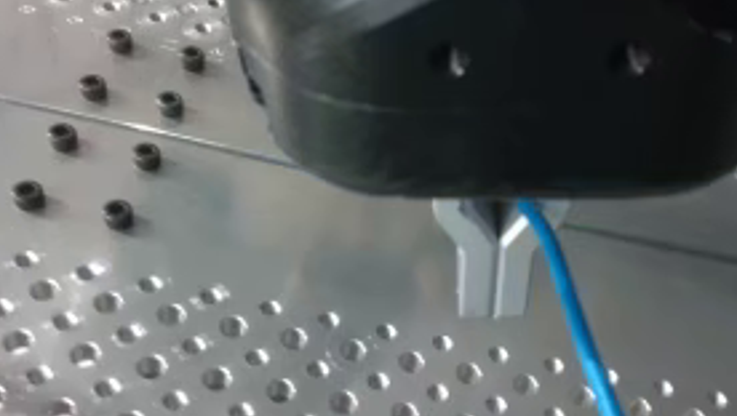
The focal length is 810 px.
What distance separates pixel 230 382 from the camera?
10.02 inches

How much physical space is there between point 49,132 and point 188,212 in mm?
59

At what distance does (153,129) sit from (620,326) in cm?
19.3

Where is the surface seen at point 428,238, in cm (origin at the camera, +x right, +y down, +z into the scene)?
(2.3, 1.2, 30.6)

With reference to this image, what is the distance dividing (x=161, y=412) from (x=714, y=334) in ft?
0.649

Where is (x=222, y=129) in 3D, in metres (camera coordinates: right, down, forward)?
(-0.057, -0.031, 0.329)

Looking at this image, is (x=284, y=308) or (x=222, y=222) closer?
(x=284, y=308)

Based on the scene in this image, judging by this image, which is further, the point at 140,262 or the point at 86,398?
the point at 140,262

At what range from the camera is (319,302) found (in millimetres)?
279

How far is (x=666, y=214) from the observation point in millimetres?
334

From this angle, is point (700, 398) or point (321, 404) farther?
point (700, 398)

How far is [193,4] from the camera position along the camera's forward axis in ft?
1.249

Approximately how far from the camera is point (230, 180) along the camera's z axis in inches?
12.27

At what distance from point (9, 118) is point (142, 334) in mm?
110

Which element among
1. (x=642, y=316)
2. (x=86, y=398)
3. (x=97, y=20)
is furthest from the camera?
(x=97, y=20)

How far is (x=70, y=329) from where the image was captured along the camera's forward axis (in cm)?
26.0

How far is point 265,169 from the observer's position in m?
0.318

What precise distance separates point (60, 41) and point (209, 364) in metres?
0.167

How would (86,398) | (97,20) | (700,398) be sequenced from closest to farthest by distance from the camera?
(86,398)
(700,398)
(97,20)

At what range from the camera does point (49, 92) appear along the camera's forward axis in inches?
12.94

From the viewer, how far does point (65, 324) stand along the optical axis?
0.263 meters

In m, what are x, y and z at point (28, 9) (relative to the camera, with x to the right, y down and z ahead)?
(-0.142, -0.083, 0.360)

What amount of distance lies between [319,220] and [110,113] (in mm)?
93
